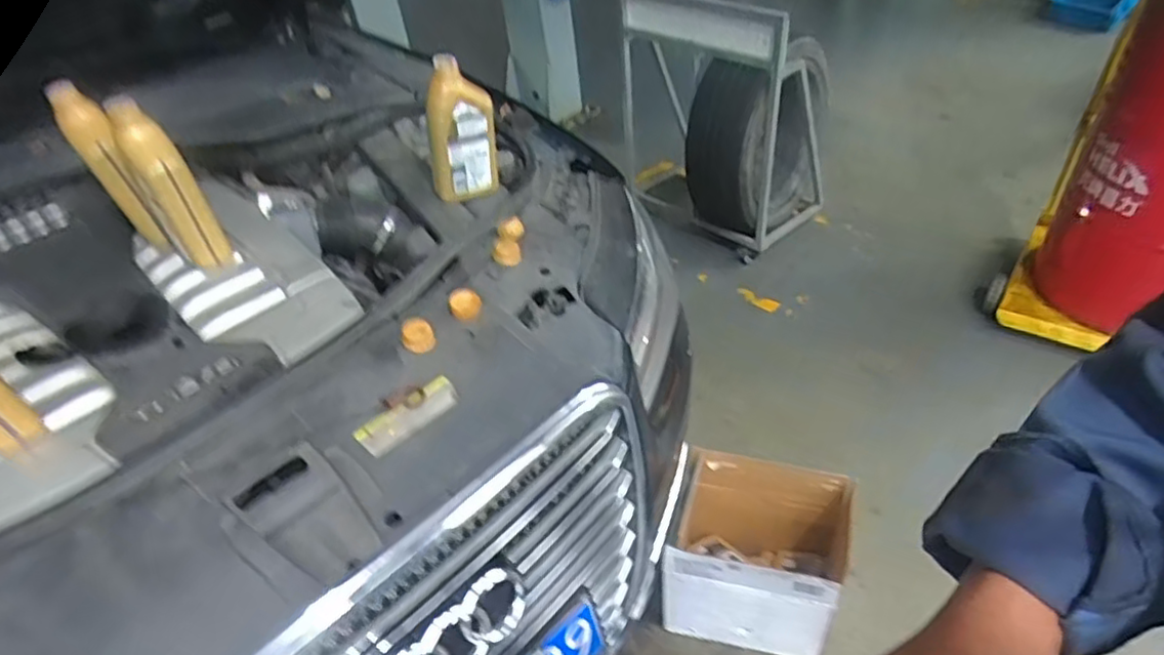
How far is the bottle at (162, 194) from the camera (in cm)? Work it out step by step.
Edge pixels: (116, 99), (217, 268)
Actual size ≈ 27.9 cm
Apparent size = √((217 − 116)² + (268 − 99)²) = 197 px
Focal length ≈ 680 px
Distance = focal length × actual size / apparent size = 680 × 27.9 / 197 = 96.3 cm
